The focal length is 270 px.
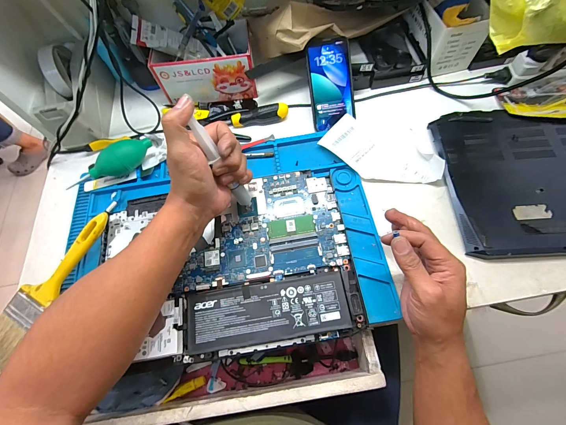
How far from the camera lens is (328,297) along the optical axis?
355 millimetres

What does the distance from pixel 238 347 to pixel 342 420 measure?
0.784ft

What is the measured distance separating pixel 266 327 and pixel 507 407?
3.565 ft

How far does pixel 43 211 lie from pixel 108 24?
0.334 metres

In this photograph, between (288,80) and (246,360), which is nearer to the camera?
(246,360)

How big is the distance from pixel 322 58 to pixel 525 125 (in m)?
0.360

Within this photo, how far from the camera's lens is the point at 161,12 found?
1.681 feet

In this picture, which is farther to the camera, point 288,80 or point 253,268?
point 288,80

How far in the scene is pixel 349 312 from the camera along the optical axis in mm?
345

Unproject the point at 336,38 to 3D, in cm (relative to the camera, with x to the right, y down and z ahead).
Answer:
(9.1, -29.4, 46.1)

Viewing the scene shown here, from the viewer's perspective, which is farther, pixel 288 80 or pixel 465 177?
pixel 288 80

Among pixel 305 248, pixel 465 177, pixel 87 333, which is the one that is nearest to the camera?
pixel 87 333

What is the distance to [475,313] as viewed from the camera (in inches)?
38.33

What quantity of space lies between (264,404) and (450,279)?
273mm

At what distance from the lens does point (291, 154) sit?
47.4 centimetres

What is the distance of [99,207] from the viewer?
1.509ft

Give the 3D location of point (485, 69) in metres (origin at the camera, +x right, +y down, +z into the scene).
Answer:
(0.392, -0.277, 0.527)

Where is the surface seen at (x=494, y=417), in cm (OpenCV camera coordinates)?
(71.3, 69.2, 91.9)

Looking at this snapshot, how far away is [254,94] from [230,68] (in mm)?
70

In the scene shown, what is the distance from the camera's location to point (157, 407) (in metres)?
0.393

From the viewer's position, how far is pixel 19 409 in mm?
231

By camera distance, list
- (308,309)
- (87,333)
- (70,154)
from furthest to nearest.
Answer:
(70,154) → (308,309) → (87,333)

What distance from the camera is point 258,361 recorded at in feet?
1.405
